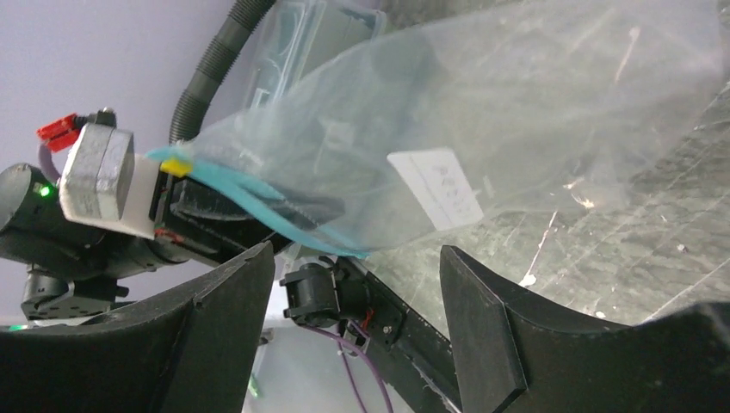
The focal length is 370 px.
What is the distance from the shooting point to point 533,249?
433 mm

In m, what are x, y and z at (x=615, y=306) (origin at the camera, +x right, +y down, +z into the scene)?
(0.238, 0.099, 0.361)

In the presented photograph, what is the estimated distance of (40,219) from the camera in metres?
0.238

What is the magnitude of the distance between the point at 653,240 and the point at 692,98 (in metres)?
0.135

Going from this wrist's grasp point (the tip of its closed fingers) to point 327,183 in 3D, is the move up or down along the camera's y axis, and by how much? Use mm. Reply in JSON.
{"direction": "up", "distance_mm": 33}

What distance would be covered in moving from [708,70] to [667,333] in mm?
423

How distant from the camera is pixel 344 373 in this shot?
2.147 feet

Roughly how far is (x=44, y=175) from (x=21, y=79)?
1.380ft

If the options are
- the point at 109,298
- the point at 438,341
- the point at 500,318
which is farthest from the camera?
the point at 438,341

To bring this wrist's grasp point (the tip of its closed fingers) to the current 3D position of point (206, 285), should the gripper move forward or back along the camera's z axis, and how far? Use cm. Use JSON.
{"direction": "back", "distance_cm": 5.1}

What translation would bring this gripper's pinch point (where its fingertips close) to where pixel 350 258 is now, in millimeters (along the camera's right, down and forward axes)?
(-33, 81, 547)

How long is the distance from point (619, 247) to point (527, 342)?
371 mm

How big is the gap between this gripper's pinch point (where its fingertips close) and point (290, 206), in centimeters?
13.0

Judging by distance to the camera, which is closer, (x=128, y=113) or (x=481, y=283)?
(x=481, y=283)

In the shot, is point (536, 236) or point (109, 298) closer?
point (109, 298)

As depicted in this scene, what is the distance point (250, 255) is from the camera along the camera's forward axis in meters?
0.127

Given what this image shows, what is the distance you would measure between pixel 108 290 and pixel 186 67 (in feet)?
1.470

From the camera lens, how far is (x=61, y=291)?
29.4 centimetres

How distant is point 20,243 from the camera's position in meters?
0.239

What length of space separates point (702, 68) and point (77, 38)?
768mm

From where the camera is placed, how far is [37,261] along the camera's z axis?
256mm

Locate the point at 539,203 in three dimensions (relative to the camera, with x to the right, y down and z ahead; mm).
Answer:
(197, -2, 437)

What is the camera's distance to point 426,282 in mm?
550

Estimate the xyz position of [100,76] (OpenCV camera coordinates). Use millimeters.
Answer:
(-418, -198, 569)

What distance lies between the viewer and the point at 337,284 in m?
0.608

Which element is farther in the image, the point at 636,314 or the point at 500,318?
the point at 636,314

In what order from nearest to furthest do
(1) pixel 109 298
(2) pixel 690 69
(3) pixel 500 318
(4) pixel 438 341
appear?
(3) pixel 500 318 → (1) pixel 109 298 → (2) pixel 690 69 → (4) pixel 438 341
